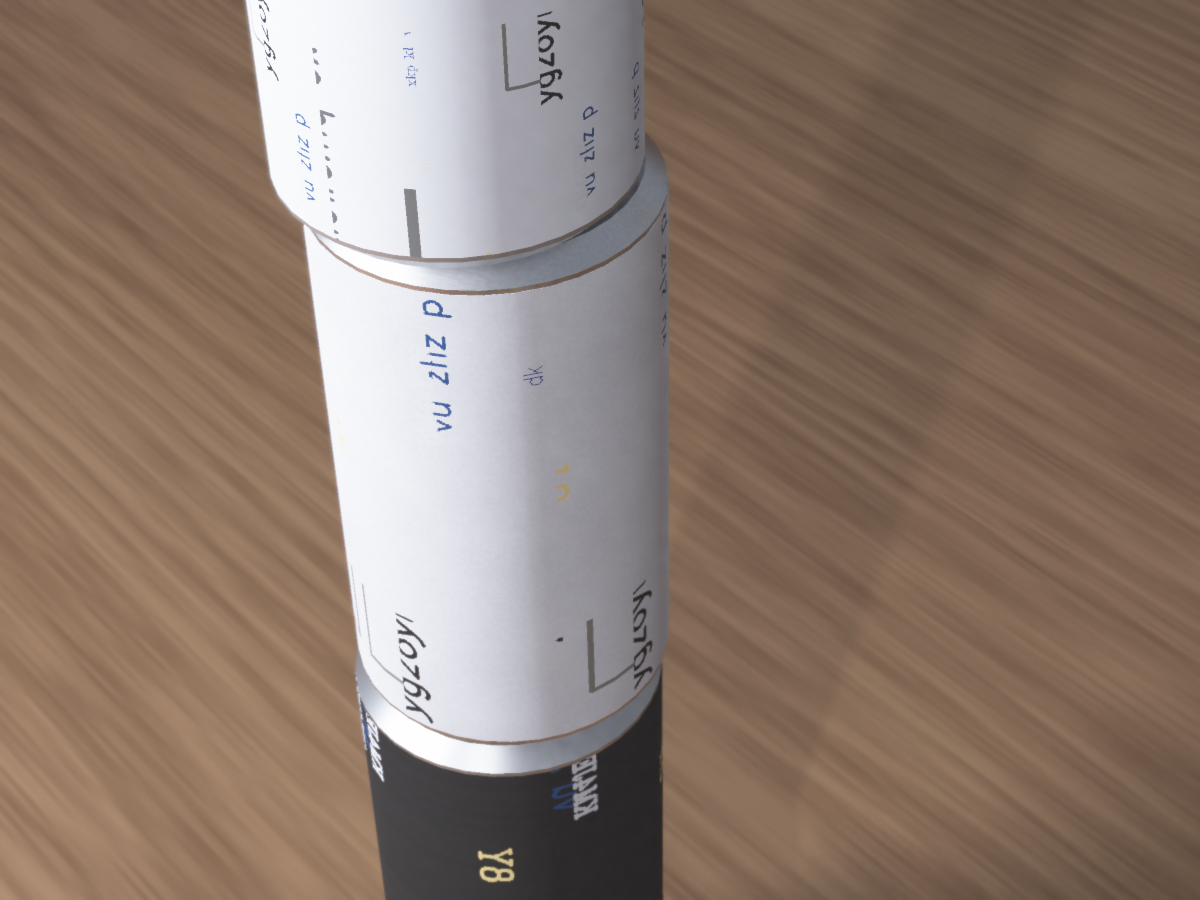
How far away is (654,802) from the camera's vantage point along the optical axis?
495 mm

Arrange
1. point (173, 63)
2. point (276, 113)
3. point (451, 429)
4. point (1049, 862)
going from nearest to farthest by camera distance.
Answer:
1. point (276, 113)
2. point (451, 429)
3. point (1049, 862)
4. point (173, 63)

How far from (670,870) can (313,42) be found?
0.38 meters

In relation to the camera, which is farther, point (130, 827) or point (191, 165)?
point (191, 165)

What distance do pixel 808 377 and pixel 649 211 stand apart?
0.46 meters

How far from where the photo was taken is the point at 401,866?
0.49 meters

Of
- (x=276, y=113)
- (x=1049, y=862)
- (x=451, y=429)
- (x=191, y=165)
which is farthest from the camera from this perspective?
(x=191, y=165)

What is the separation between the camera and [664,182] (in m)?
0.40

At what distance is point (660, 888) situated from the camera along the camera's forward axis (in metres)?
0.52

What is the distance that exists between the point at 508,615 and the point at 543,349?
0.06 meters

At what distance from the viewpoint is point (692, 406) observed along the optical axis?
839 mm

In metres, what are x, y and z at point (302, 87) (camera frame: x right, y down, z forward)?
(-0.048, -0.058, 0.357)

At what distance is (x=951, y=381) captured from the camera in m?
0.85

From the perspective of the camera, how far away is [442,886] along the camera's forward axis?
1.595 ft

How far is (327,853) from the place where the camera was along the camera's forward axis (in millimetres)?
681

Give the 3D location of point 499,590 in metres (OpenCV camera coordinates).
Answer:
(-0.019, 0.027, 0.423)

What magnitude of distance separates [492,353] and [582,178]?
3.6cm

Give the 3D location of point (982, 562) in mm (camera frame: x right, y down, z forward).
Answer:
(132, 39, 771)

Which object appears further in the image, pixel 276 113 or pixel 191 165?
pixel 191 165

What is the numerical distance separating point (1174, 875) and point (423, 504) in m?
0.35

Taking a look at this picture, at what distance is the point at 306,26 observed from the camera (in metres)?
0.35

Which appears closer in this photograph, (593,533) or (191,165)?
(593,533)
